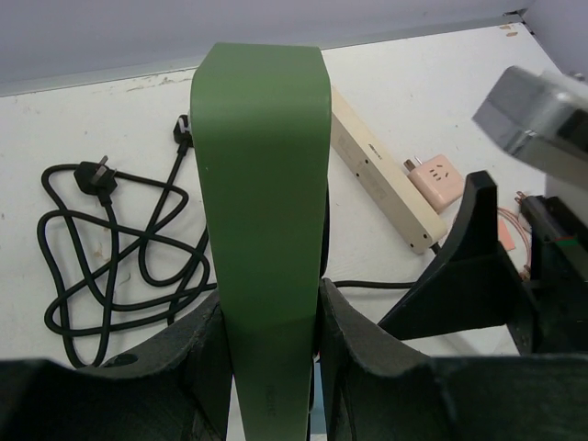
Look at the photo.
1. Is the spot at [450, 215] at less than 200 mm from the camera?
no
2. Is the spot at [339, 135] at less than 790 mm from the camera?
yes
3. Is the spot at [191, 285] at less than 200 mm from the camera?
no
4. Is the spot at [221, 390] at less than 200 mm from the camera?
yes
5. Is the spot at [553, 190] at less than 100 mm from the camera?
no
6. Is the spot at [262, 90] at less than 30 mm from the camera?
no
7. Please verify whether the lens is less than 300 mm from the spot at [461, 107].
no
8. Tell me how far it is between the spot at [221, 390] and the spot at [262, 90].
83 mm
